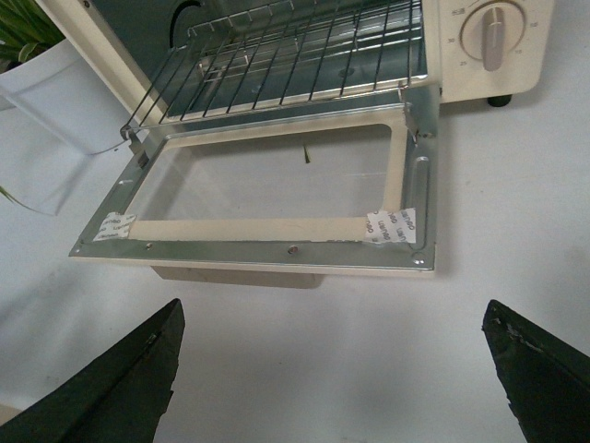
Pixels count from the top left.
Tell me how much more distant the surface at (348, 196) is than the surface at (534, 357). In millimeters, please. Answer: That's about 217 millimetres.
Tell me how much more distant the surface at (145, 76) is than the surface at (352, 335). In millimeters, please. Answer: That's about 122 millimetres.
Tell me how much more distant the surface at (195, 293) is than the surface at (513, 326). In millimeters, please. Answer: That's about 206 millimetres.
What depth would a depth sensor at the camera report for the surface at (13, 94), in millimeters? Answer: Around 400 millimetres.
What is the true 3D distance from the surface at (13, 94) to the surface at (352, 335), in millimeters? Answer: It comes to 441 millimetres.
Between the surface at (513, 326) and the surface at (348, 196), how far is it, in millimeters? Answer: Approximately 216 millimetres.
